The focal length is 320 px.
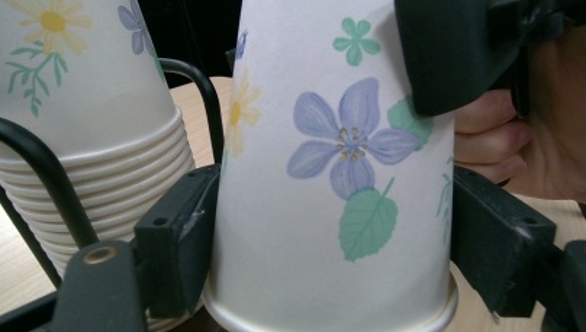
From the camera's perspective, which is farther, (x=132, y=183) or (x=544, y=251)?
(x=132, y=183)

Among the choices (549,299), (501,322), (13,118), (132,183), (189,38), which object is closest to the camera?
(549,299)

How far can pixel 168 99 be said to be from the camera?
135mm

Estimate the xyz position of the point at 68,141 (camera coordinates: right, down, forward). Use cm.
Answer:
(-7.5, -0.8, 10.5)

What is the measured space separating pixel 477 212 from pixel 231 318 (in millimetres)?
60

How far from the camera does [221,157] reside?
15.3 centimetres

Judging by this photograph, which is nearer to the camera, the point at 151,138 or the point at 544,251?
the point at 544,251

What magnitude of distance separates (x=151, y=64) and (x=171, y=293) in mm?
92

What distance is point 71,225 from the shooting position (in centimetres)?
10.4

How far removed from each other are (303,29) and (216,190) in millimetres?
46

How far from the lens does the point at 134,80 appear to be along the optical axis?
115mm

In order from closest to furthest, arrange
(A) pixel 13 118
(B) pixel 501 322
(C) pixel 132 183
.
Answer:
1. (A) pixel 13 118
2. (C) pixel 132 183
3. (B) pixel 501 322

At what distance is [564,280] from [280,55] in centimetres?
6.5

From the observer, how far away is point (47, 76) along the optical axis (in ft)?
0.319

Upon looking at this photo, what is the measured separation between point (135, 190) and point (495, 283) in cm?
11.9

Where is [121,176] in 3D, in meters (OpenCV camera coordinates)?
(-0.064, 0.004, 0.117)

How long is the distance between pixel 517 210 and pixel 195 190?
0.239 ft

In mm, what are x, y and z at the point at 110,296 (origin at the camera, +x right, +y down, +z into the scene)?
(-29, 21, 50)

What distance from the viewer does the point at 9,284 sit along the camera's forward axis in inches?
7.86

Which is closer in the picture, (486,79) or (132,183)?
(486,79)

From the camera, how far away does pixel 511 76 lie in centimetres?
13.0

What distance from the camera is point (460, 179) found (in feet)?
0.260

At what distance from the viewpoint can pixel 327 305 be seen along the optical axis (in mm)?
61
